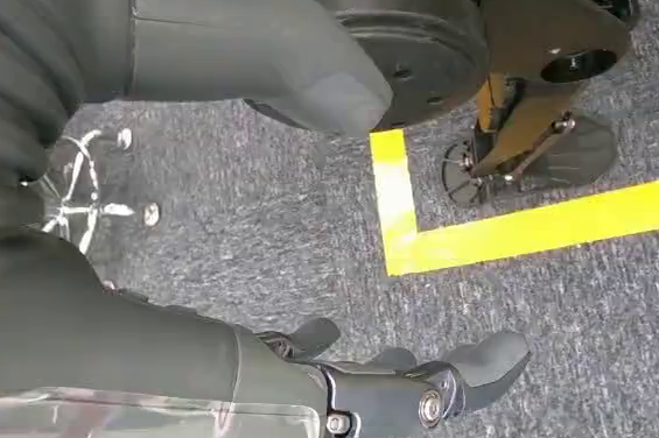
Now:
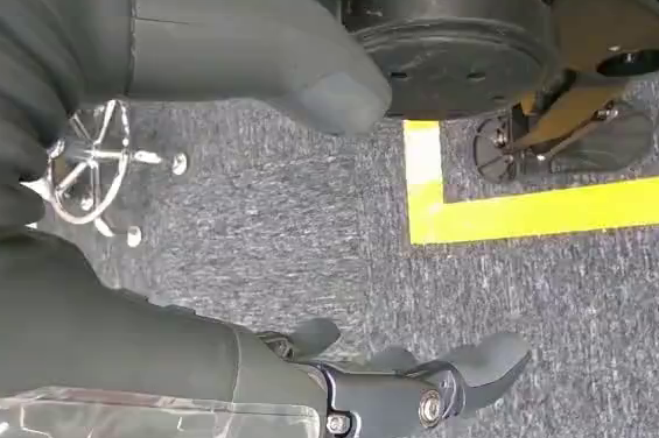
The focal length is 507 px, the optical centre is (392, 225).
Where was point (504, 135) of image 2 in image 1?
[470, 158]
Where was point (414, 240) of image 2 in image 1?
[391, 272]
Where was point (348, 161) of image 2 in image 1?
[319, 197]
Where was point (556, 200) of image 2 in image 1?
[529, 220]
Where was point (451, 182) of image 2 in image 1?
[424, 210]
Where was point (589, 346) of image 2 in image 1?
[576, 365]
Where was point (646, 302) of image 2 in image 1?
[628, 314]
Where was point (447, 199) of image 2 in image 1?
[420, 228]
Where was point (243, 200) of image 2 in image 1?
[217, 246]
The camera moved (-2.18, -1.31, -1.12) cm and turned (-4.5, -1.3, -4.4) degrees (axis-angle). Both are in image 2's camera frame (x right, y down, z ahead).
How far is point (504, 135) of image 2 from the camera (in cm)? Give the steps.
In image 1: (470, 158)
Lens distortion: small
Without the rotation = (470, 158) rotated by (4.5, 1.3, 4.4) degrees = (489, 123)
Disparity in x = 489 - 504 = -15 px
Pixels from centre = 489 - 392 = 97 px
Depth = (focal length * move right - pixels from centre * move ahead) / disparity = (507 * (-2.18) - 97 * (-1.12)) / (-15) = (-1105.26 - (-108.64)) / (-15) = -996.62 / (-15) = 66.4 cm
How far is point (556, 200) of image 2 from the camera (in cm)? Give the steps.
In image 1: (529, 220)
Lens distortion: small
Without the rotation = (529, 220) rotated by (4.5, 1.3, 4.4) degrees = (543, 191)
Disparity in x = 543 - 556 = -13 px
Pixels from centre = 543 - 392 = 151 px
Depth = (focal length * move right - pixels from centre * move ahead) / disparity = (507 * (-2.18) - 151 * (-1.12)) / (-13) = (-1105.26 - (-169.12)) / (-13) = -936.14 / (-13) = 72.0 cm
